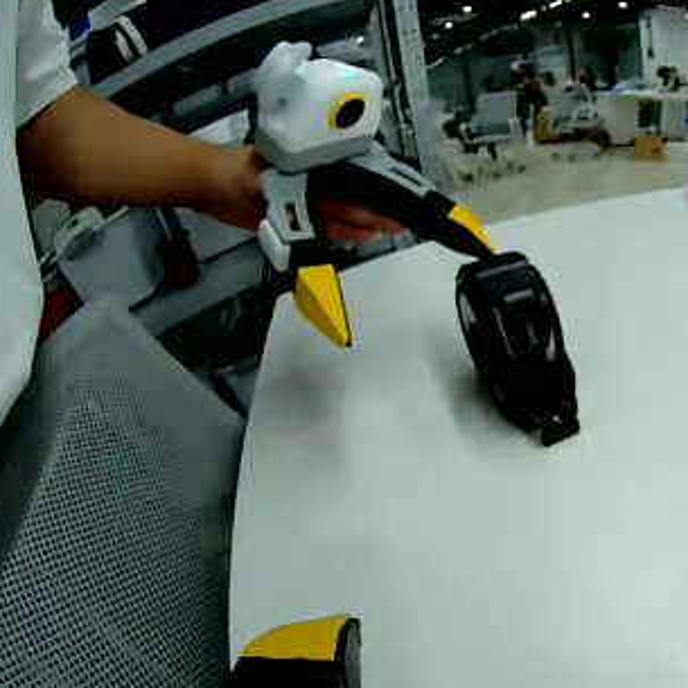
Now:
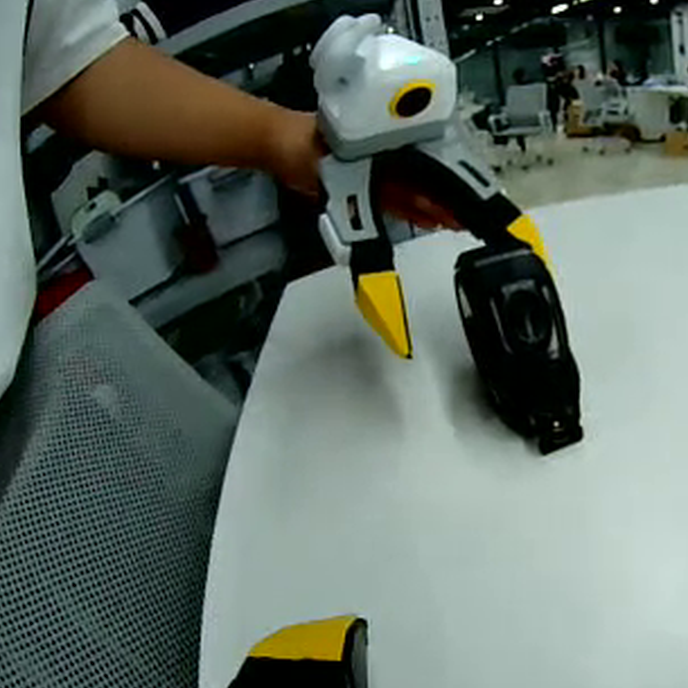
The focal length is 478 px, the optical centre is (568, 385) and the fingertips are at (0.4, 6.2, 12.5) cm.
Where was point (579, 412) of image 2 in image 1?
[576, 407]
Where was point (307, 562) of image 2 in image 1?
[329, 560]
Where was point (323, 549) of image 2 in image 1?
[343, 546]
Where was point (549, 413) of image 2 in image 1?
[549, 410]
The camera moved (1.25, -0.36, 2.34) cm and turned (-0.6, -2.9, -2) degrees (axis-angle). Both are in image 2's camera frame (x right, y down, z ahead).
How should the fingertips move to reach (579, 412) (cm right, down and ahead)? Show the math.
In image 1: (576, 407)
Lens distortion: small
Corrected for the turn = (576, 407) rotated by (0.6, 2.9, 2) degrees = (600, 403)
Shift in x = 600 − 579 = 21 px
Pixels from centre = 600 − 568 = 32 px
Depth = (focal length × move right − pixels from centre × move ahead) / shift = (478 × 1.25 − 32 × 2.34) / 21 = (597.5 − 74.88) / 21 = 522.62 / 21 = 24.9 cm
Right of the camera = (x − centre x) × depth / focal length = (579 − 568) × 24.9 / 478 = 0.6 cm
Down from the camera = (y − centre y) × depth / focal length = (412 − 385) × 24.9 / 478 = 1.4 cm
Offset = (right, down, depth) − fingertips = (0.6, 1.4, 24.9) − (0.4, 6.2, 12.5) = (0.2, -4.8, 12.4) cm
Is that point where the fingertips would close? no
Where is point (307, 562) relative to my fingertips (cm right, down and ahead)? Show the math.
In image 1: (329, 560)
Lens distortion: too large to triangulate
Estimated depth ≈ 19.6 cm
Right of the camera ≈ -12.7 cm
Down from the camera ≈ 8.6 cm
Offset = (right, down, depth) − fingertips = (-12.7, 8.6, 19.6) − (0.4, 6.2, 12.5) = (-13.1, 2.4, 7.1) cm
Is that point where the fingertips would close? no
